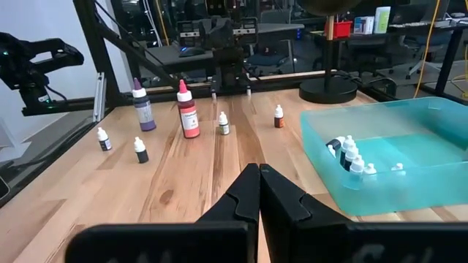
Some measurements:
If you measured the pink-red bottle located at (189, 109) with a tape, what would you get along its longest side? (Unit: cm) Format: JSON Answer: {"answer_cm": 12.3}
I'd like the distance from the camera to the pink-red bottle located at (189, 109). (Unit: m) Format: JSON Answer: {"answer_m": 0.480}
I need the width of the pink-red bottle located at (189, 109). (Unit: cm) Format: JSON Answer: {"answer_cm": 3.5}
